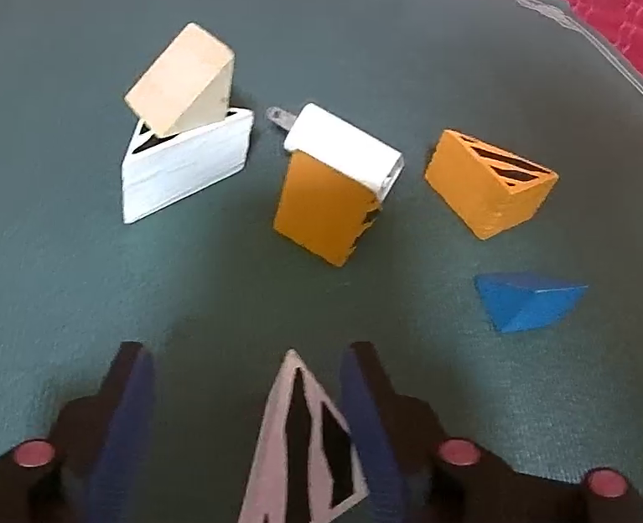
Which one is more distant from the lens: the white black-striped wedge located at [303, 469] or the white charger located at [344, 148]? The white charger
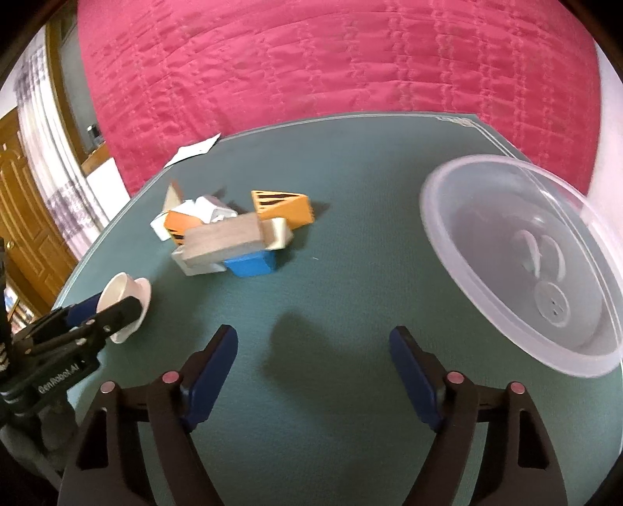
Which one is more distant from the lens: the point at [266, 238] or the point at [370, 430]? The point at [266, 238]
